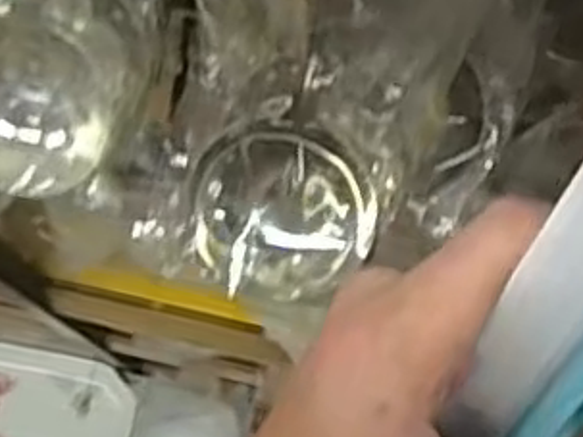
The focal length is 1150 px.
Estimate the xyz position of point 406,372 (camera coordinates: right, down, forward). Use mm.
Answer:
(26, 35, 264)

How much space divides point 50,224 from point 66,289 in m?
0.123

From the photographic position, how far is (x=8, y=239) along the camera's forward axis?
0.951 metres

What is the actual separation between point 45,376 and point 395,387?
1338mm

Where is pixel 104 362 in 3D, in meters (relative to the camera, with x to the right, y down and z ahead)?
(-0.249, 0.193, 1.538)

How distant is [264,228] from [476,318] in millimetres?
175

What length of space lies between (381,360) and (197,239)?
0.186 metres

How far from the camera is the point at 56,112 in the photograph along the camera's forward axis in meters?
0.458

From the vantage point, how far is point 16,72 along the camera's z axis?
17.80 inches

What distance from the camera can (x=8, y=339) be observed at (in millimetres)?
1540

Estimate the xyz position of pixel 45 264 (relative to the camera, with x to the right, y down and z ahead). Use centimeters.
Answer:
(-20.9, 3.9, 97.7)

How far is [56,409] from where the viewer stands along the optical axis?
1538mm

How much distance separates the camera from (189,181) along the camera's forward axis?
44.1 cm

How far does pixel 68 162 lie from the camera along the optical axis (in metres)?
0.454

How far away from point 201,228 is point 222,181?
2.0 centimetres

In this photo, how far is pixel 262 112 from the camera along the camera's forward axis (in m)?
0.431

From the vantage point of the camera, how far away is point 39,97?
0.458m
